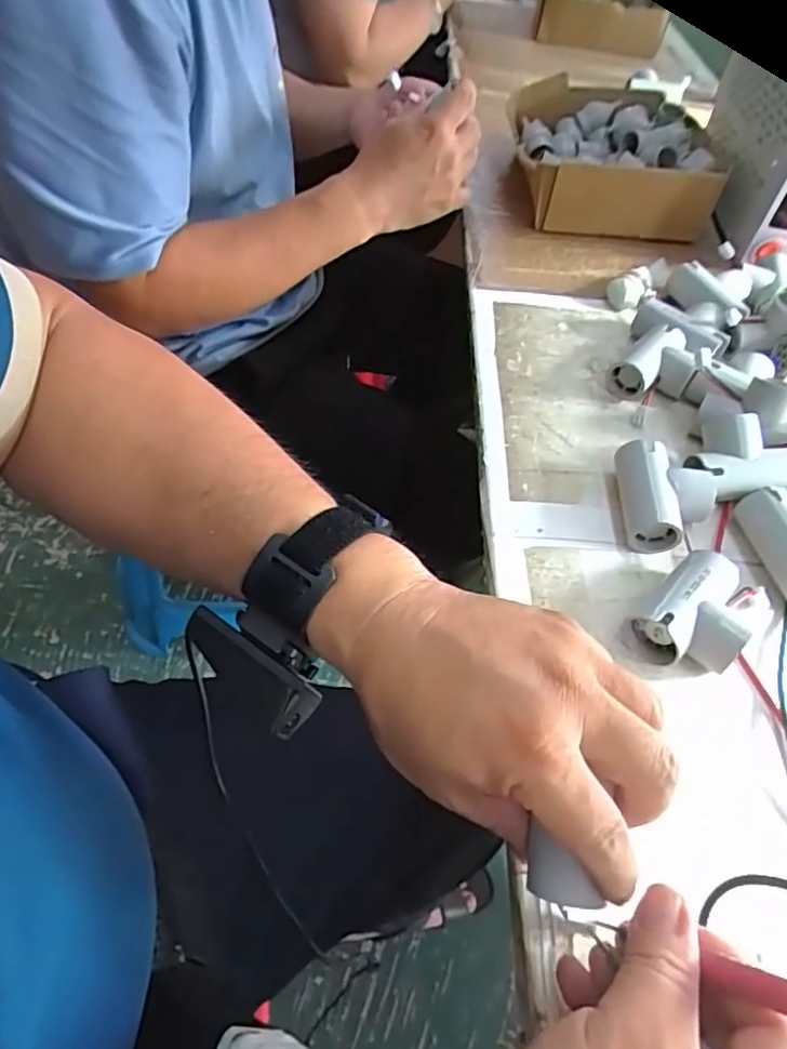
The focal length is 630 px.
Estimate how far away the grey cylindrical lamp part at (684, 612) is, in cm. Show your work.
Edges: (725, 556), (647, 646)
True size ≈ 6.9 cm
Size in pixels = √((725 - 647)² + (646 - 556)²) = 119 px
Depth = focal length × true size / size in pixels = 630 × 6.9 / 119 = 36.5 cm
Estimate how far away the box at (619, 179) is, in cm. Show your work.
Edges: (521, 168), (728, 170)
True size ≈ 23.8 cm
Size in pixels = √((728 - 521)² + (170 - 168)²) = 207 px
Depth = focal length × true size / size in pixels = 630 × 23.8 / 207 = 72.4 cm
